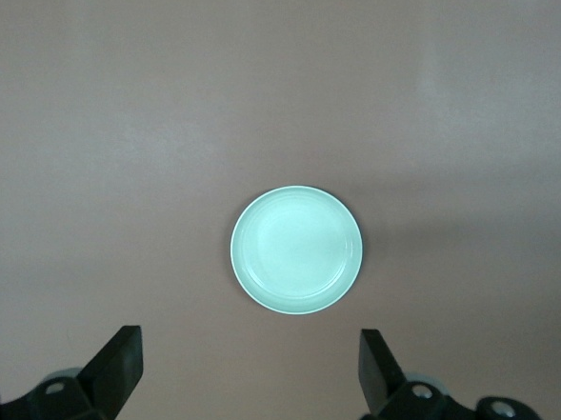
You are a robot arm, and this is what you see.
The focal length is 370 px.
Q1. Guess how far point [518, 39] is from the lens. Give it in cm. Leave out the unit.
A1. 55.4

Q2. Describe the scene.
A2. A round mint green plate sits alone on a plain, slightly shiny greyish-beige surface. Two dark gripper fingers reach in from the bottom corners of the view.

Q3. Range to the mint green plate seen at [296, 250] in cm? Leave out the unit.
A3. 58.6

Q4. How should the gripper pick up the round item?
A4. Grip it gently by its rim and keep it level while lifting.

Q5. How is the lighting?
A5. Soft and somewhat dim

